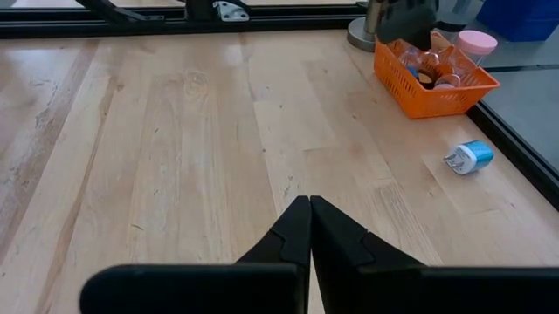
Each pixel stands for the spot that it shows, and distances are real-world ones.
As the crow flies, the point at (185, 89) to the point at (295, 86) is 6.3 inches.
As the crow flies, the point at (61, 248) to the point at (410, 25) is 16.1 inches.
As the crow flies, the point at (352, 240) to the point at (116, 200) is 10.9 inches.
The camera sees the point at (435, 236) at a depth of 10.8 inches.
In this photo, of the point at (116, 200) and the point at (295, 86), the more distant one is the point at (295, 86).
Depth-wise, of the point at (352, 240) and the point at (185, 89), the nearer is the point at (352, 240).
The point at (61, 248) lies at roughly 9.6 inches from the camera.
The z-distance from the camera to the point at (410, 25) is 12.3 inches.
